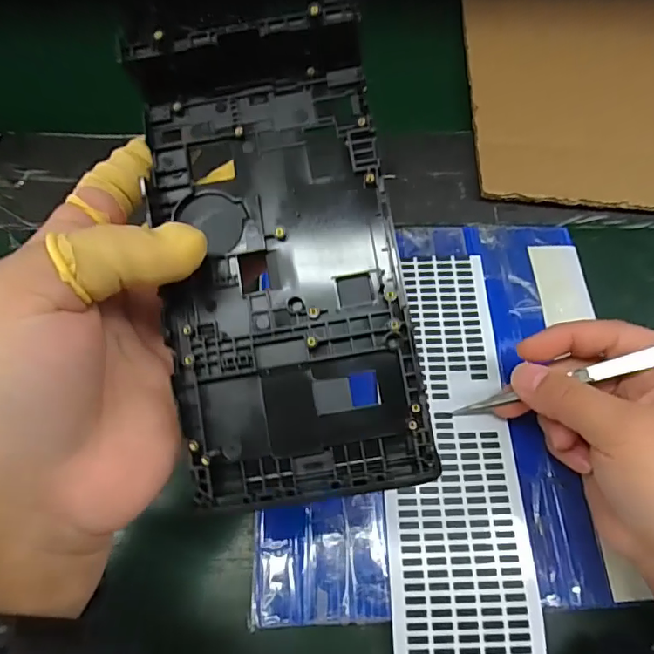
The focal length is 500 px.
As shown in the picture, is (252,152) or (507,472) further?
(507,472)

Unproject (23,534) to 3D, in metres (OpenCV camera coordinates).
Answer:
(-0.079, 0.054, 0.130)

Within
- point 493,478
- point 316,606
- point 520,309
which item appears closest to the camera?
point 316,606

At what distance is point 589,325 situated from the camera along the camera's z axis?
22.3 centimetres

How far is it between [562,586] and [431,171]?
256 millimetres

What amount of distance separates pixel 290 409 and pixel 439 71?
0.34 meters

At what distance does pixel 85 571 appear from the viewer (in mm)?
149

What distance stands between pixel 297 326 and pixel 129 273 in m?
0.05

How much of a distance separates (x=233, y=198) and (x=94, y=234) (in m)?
0.05

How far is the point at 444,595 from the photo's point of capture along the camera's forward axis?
0.717ft

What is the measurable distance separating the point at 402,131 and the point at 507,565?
287 millimetres

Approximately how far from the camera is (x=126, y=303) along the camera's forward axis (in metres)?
0.17

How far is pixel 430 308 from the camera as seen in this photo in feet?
0.93

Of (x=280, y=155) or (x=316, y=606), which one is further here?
(x=316, y=606)

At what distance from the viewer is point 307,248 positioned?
16.4 cm

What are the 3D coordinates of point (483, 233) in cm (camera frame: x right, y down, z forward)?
(9.6, -5.8, 31.0)

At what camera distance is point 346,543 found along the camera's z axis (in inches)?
9.05

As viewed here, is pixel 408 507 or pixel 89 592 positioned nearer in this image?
pixel 89 592

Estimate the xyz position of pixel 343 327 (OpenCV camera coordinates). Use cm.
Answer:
(0.5, 0.0, 15.6)

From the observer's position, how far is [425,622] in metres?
0.21

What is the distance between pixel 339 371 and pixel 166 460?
0.196ft

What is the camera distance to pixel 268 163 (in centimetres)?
17.0

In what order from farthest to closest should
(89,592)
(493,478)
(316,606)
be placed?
(493,478) → (316,606) → (89,592)
